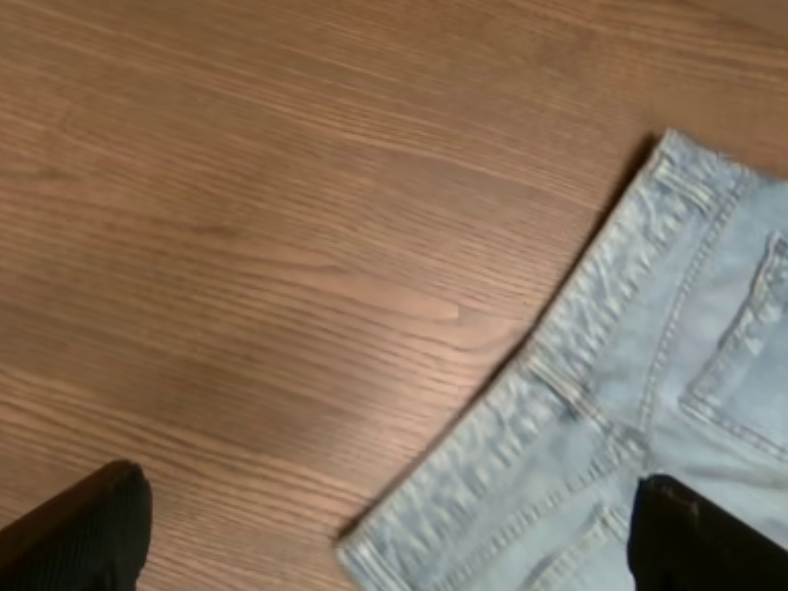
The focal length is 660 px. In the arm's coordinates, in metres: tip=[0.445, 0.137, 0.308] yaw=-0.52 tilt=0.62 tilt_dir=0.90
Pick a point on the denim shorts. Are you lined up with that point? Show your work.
Denim shorts: pixel (766, 357)
Going straight down, the gripper lands at: (337, 397)
Error right in the image ≈ 0.278 m
Error up in the image ≈ 0.026 m
Image right, in the arm's axes = (cos(yaw), sin(yaw)) = (cos(-0.52), sin(-0.52)) = (0.868, -0.497)
Image up, in the arm's axes = (-sin(yaw), cos(yaw)) = (0.497, 0.868)
Move = error right * image right + error up * image up = 0.278 * (0.868, -0.497) + 0.026 * (0.497, 0.868) = (0.254, -0.116) m
Target = tip + move = (0.445, 0.137) + (0.254, -0.116) = (0.699, 0.021) m
Length of the move = sqrt(0.254^2 + (-0.116)^2) = 0.279 m
Lined up (within 0.02 m)? 0.279 >= 0.02, so no
